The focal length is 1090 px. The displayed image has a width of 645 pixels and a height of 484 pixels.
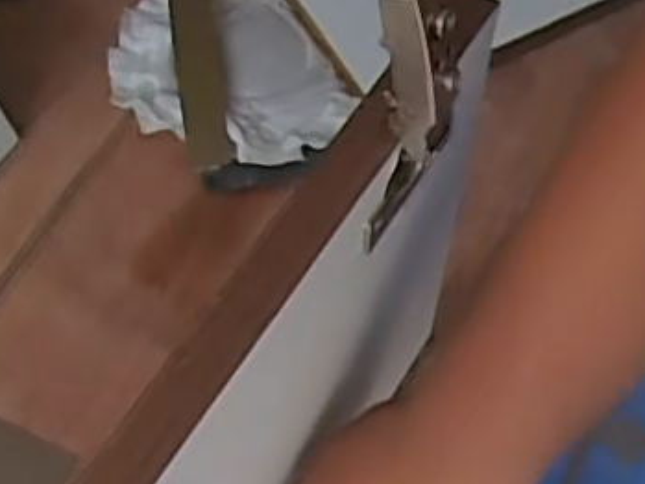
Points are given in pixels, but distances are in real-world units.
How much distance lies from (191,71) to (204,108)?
0.033 meters

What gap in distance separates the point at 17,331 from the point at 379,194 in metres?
0.362

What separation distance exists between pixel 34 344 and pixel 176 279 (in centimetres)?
9.8

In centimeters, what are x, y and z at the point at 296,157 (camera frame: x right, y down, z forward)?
(-1.7, -5.7, 73.3)

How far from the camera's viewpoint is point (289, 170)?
2.402 feet

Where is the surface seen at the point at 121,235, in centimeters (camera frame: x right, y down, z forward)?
(-13.2, -0.4, 71.5)

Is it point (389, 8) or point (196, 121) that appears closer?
point (389, 8)

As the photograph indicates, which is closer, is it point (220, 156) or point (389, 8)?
point (389, 8)

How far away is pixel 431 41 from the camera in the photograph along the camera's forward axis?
333 mm

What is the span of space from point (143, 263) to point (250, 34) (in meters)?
0.191

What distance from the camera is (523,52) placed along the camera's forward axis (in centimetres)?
77.8

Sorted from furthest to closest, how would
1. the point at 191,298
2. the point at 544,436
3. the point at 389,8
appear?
the point at 191,298 > the point at 544,436 > the point at 389,8

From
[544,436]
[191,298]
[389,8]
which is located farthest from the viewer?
[191,298]

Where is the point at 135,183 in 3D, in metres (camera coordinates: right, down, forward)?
(-0.125, -0.039, 0.730)

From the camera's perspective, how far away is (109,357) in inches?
26.86

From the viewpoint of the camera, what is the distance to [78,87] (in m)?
0.763

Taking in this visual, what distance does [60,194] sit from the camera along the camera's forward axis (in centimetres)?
72.7

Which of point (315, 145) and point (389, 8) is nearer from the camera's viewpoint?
point (389, 8)

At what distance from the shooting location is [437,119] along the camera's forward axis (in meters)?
0.360

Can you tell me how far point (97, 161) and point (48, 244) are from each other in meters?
0.068

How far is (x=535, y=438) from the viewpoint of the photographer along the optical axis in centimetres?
41.6

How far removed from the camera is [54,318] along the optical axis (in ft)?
2.259

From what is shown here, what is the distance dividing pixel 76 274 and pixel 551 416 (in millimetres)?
385
